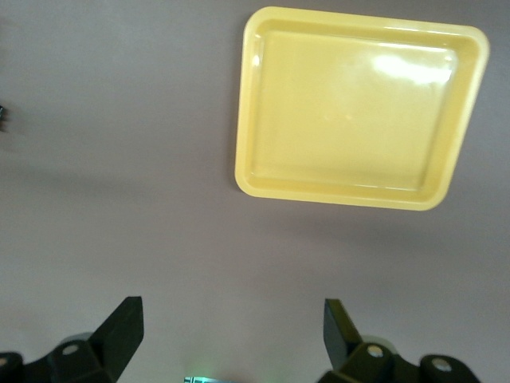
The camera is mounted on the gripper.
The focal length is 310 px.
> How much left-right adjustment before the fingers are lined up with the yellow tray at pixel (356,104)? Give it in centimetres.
16.4 centimetres right
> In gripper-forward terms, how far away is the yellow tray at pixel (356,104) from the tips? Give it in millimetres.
319 millimetres
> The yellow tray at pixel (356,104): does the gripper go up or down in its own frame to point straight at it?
up
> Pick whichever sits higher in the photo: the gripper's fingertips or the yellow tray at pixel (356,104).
the yellow tray at pixel (356,104)
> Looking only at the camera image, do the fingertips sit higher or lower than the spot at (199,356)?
higher
